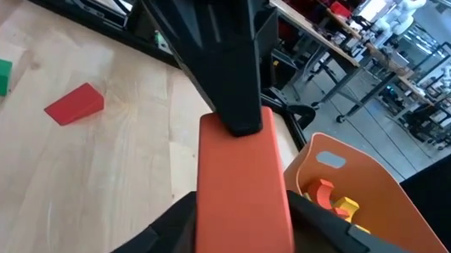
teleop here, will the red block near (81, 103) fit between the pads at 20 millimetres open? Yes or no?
No.
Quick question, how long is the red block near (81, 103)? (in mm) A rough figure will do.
Roughly 58 millimetres at its longest.
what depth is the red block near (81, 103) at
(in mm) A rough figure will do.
Depth: 322 millimetres.
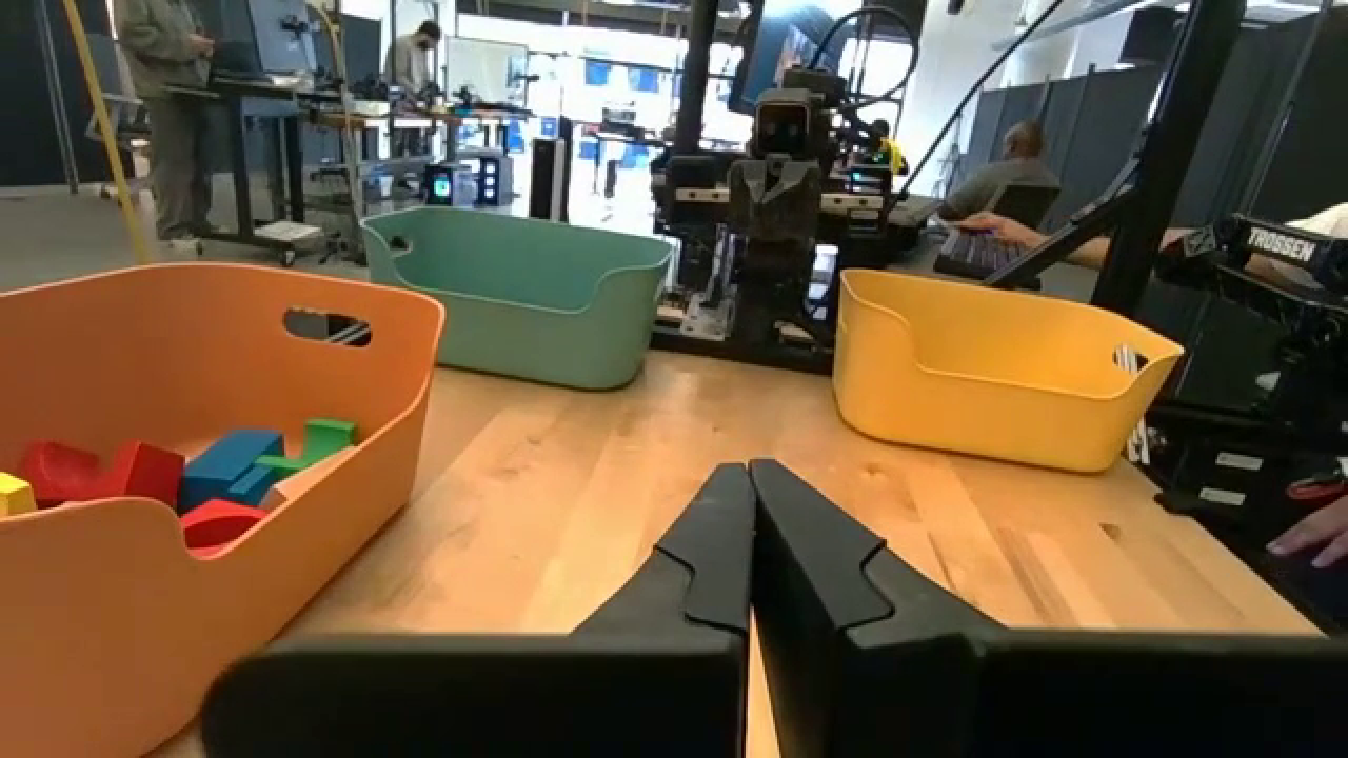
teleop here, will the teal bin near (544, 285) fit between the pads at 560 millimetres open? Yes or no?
Yes.
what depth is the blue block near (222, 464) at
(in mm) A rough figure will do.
Depth: 370 millimetres.
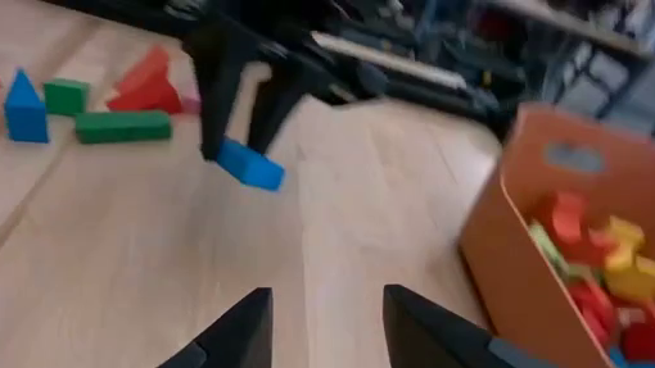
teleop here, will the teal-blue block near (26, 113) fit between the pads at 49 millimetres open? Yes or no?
Yes.
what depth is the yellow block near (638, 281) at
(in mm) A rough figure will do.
Depth: 321 millimetres.
